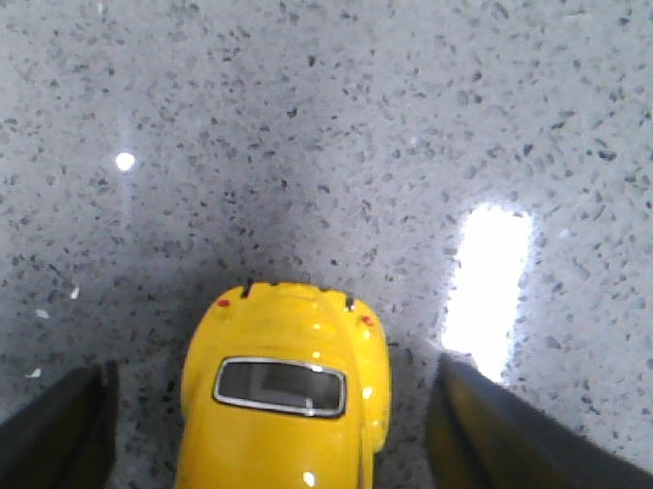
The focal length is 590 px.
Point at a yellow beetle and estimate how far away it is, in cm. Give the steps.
Position in the image: (286, 388)
Edges: (185, 429), (383, 444)
Apparent size = sqrt((383 - 185)**2 + (444 - 429)**2) = 199 px
True size ~ 4.2 cm
Distance = focal length * true size / apparent size = 590 * 4.2 / 199 = 12.5 cm
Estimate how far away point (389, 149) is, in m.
0.150
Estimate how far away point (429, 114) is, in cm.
14.9
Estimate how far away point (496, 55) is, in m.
0.147
